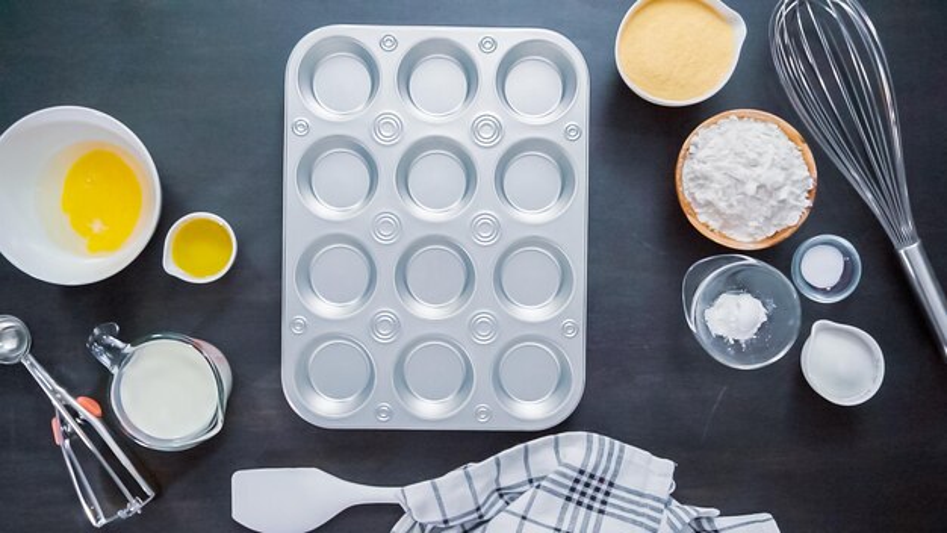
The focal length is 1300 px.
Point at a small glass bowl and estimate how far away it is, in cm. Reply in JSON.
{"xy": [740, 282], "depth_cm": 113.9}
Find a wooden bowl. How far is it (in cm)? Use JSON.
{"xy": [719, 233], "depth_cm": 111.0}
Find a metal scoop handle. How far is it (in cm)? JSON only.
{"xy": [86, 441], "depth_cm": 112.6}
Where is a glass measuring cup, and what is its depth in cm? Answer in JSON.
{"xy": [164, 386], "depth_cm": 111.4}
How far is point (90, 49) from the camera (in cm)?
114.5
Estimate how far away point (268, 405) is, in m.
1.144
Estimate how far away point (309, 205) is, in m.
1.113
